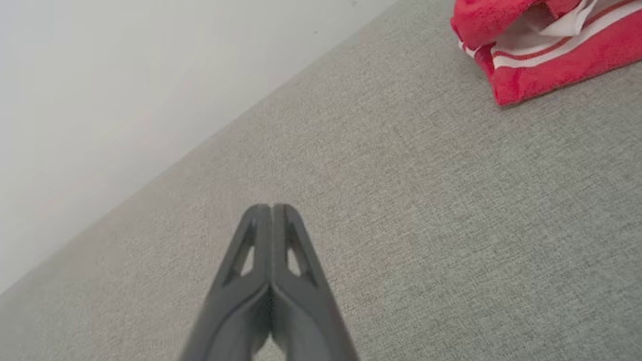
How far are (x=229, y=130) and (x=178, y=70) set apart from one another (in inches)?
9.23

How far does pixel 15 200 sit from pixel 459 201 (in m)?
0.712

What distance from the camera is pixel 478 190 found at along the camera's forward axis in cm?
22.5

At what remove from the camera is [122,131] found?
64.9 centimetres

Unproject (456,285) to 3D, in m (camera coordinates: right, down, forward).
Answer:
(0.056, 0.044, 0.204)

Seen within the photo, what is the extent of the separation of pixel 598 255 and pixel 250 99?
546 millimetres

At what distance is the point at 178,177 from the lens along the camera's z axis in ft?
1.395

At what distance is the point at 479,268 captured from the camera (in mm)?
203

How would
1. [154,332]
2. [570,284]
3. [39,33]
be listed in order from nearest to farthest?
[570,284]
[154,332]
[39,33]

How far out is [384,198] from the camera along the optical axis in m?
0.254

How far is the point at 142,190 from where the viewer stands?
1.529 feet

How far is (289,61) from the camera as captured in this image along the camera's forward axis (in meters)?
0.644

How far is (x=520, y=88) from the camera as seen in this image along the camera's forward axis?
241 mm

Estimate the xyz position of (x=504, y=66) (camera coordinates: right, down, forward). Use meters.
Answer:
(0.097, -0.061, 0.247)

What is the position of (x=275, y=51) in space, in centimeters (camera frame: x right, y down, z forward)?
(-6.6, -18.6, 63.2)

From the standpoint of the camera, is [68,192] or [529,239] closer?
[529,239]

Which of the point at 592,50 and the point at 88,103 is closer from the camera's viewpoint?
the point at 592,50

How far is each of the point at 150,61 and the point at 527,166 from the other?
0.534 m

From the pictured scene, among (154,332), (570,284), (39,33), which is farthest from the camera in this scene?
(39,33)

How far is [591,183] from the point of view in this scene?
0.652 feet

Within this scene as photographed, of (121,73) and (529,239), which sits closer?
(529,239)

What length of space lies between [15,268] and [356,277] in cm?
75.3

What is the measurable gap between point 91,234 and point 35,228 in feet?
1.054
